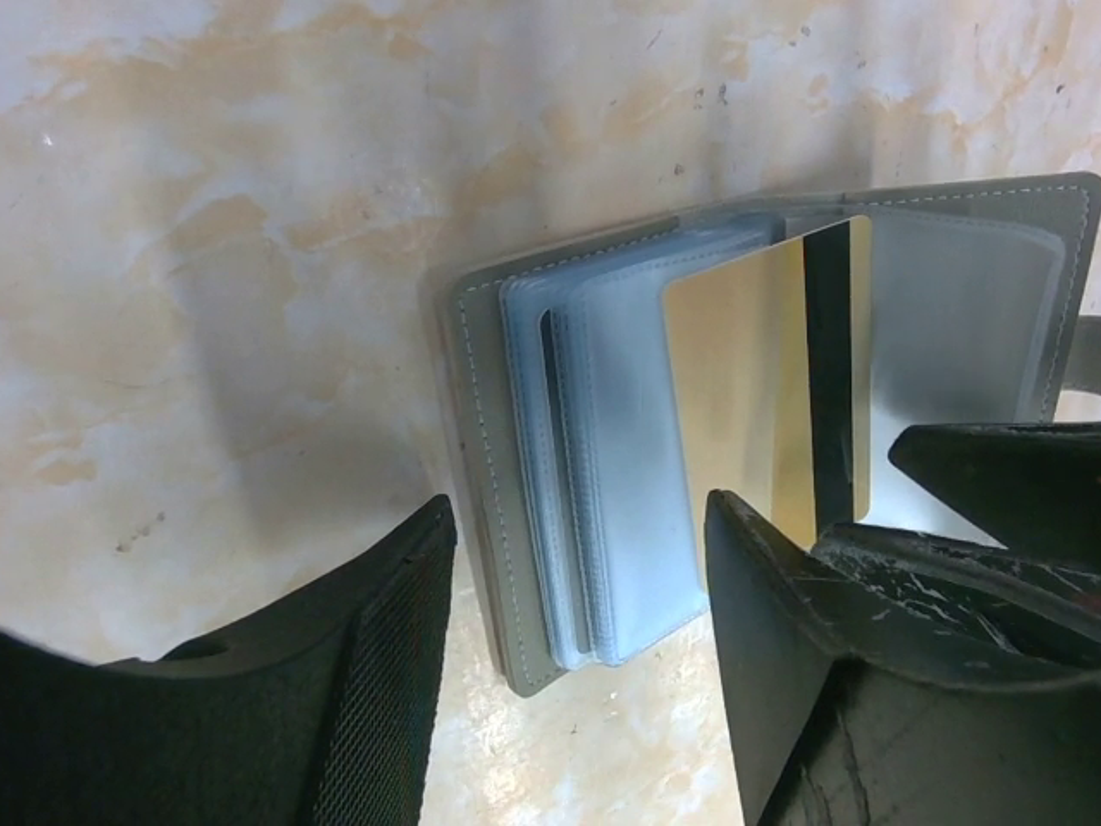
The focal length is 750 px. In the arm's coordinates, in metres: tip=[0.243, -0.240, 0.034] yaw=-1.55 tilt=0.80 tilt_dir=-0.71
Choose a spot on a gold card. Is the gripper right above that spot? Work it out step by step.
Gold card: pixel (768, 317)
Where the gripper would land: (563, 495)
Offset right in the image ≈ 0.048 m
Offset up in the image ≈ 0.035 m
Image right, in the arm's axes = (cos(yaw), sin(yaw)) = (cos(-1.55), sin(-1.55)) = (0.021, -1.000)
Image up, in the arm's axes = (-sin(yaw), cos(yaw)) = (1.000, 0.021)
Move = offset right · image right + offset up · image up = 0.048 · (0.021, -1.000) + 0.035 · (1.000, 0.021) = (0.036, -0.047) m
Target = tip + move = (0.243, -0.240) + (0.036, -0.047) = (0.279, -0.287) m
Length of the move = √(0.036² + (-0.047)²) = 0.059 m
Lined up (within 0.02 m)? 0.059 ≥ 0.02, so no
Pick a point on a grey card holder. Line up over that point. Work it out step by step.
Grey card holder: pixel (984, 343)
Where the gripper would land: (563, 495)
Offset right in the image ≈ 0.100 m
Offset up in the image ≈ 0.027 m
Image right, in the arm's axes = (cos(yaw), sin(yaw)) = (cos(-1.55), sin(-1.55)) = (0.021, -1.000)
Image up, in the arm's axes = (-sin(yaw), cos(yaw)) = (1.000, 0.021)
Move = offset right · image right + offset up · image up = 0.100 · (0.021, -1.000) + 0.027 · (1.000, 0.021) = (0.029, -0.099) m
Target = tip + move = (0.243, -0.240) + (0.029, -0.099) = (0.272, -0.339) m
Length of the move = √(0.029² + (-0.099)²) = 0.103 m
Lined up to begin with (within 0.02 m)? 0.103 ≥ 0.02, so no
